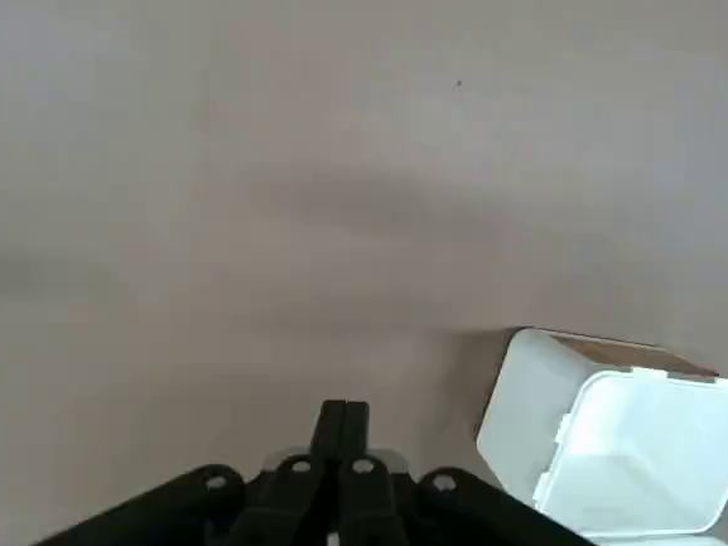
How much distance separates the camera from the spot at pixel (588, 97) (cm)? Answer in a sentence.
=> From where the picture was taken, the spot at pixel (588, 97) is about 39.8 centimetres away.
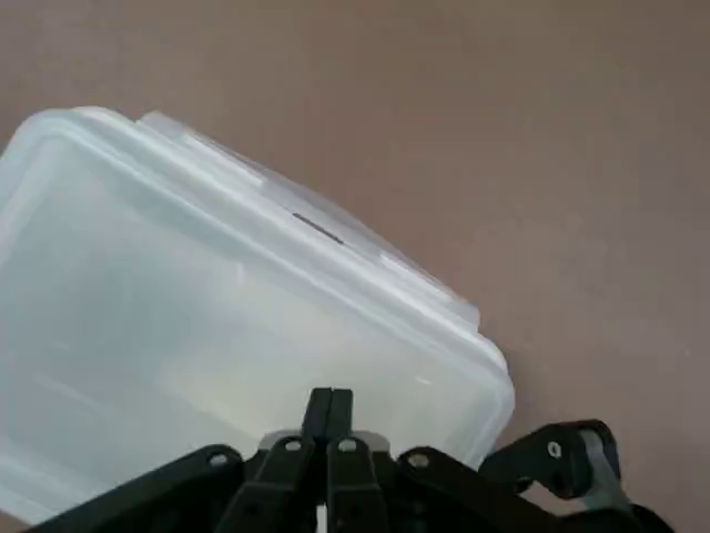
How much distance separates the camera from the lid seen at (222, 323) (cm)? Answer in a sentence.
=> From where the picture was taken, the lid seen at (222, 323) is about 25.9 centimetres away.
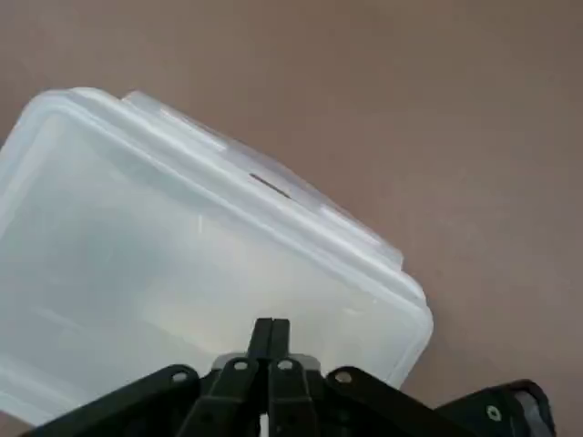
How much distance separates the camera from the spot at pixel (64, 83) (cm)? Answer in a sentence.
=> From where the picture was taken, the spot at pixel (64, 83) is about 26.6 centimetres away.
